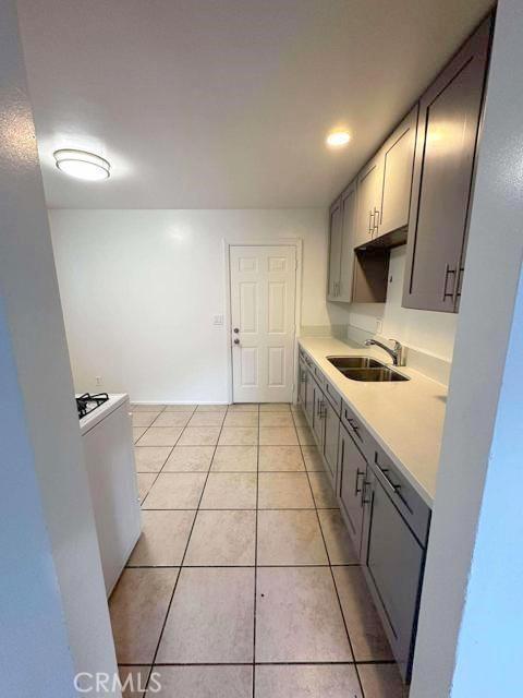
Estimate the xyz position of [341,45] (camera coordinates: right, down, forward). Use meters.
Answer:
(0.33, -1.24, 1.10)

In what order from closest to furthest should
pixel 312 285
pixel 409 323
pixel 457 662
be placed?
pixel 457 662 → pixel 409 323 → pixel 312 285

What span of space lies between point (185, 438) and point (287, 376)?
4.94 feet

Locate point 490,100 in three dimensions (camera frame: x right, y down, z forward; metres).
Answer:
(0.41, -0.44, 0.48)

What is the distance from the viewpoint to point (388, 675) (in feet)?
3.47

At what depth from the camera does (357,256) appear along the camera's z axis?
7.79 feet

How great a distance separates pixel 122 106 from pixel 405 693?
293 cm

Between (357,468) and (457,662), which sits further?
(357,468)

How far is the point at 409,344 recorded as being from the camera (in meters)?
2.08

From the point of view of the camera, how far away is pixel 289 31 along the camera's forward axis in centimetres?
104

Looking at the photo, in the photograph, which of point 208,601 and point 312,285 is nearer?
point 208,601

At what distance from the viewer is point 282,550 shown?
1.57 metres

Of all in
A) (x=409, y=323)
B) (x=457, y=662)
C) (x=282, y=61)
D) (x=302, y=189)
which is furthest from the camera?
(x=302, y=189)

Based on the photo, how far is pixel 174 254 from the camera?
10.9 ft

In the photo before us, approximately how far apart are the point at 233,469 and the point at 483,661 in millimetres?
1933

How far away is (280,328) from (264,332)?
0.22m

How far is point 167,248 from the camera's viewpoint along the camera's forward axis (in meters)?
3.31

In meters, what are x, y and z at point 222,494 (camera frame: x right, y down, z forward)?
(-0.29, 1.10, 2.02)

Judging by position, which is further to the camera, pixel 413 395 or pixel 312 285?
pixel 312 285

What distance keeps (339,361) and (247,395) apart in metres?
1.58

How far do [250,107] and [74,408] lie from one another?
1.70m

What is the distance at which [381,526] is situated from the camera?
3.59ft

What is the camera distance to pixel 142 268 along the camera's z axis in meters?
3.36
